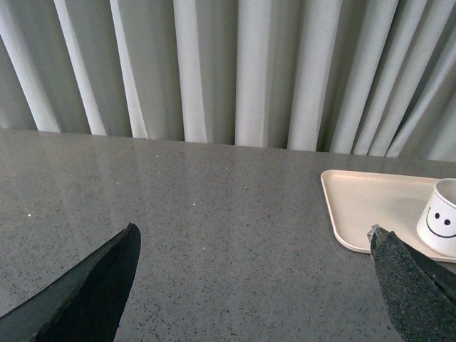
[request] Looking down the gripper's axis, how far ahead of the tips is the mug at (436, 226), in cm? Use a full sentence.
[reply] Projected onto the approach axis, the distance from the fingertips to the mug at (436, 226) comes to 23.4 cm.
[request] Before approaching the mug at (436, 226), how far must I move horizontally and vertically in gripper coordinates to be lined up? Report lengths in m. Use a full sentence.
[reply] To line the gripper up with the mug at (436, 226) in its own frame, it should move 0.290 m to the right and 0.194 m down.
